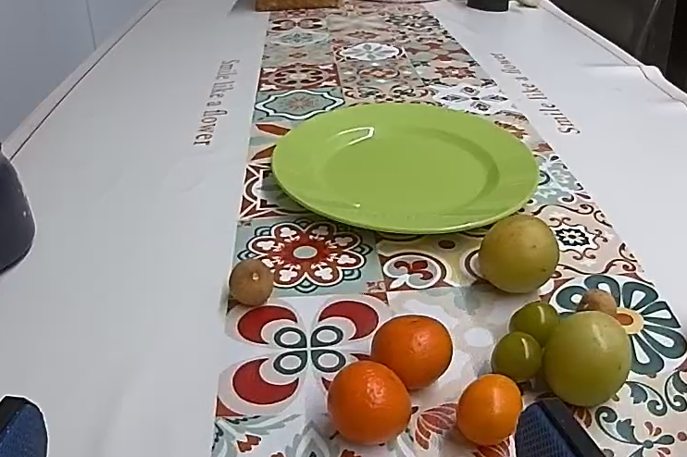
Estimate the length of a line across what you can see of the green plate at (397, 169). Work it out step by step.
True size ≈ 21.8 cm
Edges: (272, 162), (538, 175)
Size in the image = √((538 − 272)² + (175 − 162)²) = 266 px
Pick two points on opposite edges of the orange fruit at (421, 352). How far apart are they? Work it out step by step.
True size ≈ 3.9 cm
Edges: (384, 323), (444, 371)
Size in the image = √((444 − 384)² + (371 − 323)²) = 77 px
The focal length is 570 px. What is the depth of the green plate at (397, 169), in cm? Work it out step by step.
Depth = focal length × true size ÷ size in the image = 570 × 21.8 ÷ 266 = 46.7 cm
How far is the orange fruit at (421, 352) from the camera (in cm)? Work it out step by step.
Depth = focal length × true size ÷ size in the image = 570 × 3.9 ÷ 77 = 28.9 cm
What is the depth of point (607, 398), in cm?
25.0
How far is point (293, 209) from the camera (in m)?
0.443
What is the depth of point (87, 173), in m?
0.524
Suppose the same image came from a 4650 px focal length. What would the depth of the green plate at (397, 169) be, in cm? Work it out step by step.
Depth = focal length × true size ÷ size in the image = 4650 × 21.8 ÷ 266 = 381.1 cm
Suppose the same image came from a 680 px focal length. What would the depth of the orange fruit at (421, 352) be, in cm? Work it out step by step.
Depth = focal length × true size ÷ size in the image = 680 × 3.9 ÷ 77 = 34.4 cm
